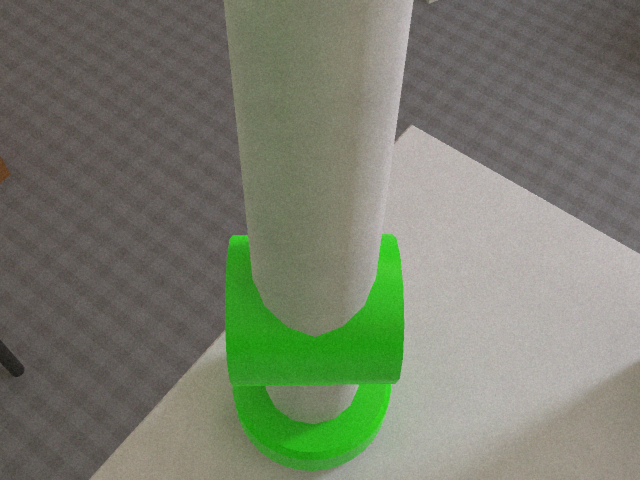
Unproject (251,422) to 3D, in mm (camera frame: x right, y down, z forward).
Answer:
(-45, 119, 475)

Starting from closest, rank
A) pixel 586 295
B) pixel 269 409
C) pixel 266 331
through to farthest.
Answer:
pixel 266 331, pixel 269 409, pixel 586 295

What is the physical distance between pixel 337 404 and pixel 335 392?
0.03m

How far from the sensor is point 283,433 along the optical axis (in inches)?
18.56

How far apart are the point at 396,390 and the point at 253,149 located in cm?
30.0

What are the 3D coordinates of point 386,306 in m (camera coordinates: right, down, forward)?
(0.033, 0.033, 0.363)

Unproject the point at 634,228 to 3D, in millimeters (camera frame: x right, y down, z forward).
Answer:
(740, -27, 1719)

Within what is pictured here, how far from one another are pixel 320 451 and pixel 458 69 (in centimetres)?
166.8

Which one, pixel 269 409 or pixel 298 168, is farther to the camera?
pixel 269 409

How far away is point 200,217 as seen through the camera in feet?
5.62

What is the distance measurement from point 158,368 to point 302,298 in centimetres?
124.8

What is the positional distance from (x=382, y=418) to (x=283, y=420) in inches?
2.57

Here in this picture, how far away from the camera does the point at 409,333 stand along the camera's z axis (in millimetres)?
548

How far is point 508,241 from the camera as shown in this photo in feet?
1.94

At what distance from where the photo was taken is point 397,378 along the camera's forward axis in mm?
381

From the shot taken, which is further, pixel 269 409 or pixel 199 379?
pixel 199 379

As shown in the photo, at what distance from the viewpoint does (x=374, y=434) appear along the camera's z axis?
488mm

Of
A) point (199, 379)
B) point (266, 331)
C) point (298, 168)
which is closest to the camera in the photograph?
point (298, 168)

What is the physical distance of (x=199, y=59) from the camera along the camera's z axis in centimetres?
198.1

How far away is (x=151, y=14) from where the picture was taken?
206.9 centimetres

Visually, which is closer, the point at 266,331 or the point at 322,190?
the point at 322,190

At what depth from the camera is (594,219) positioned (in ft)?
5.68

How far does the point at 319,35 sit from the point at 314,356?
0.624ft
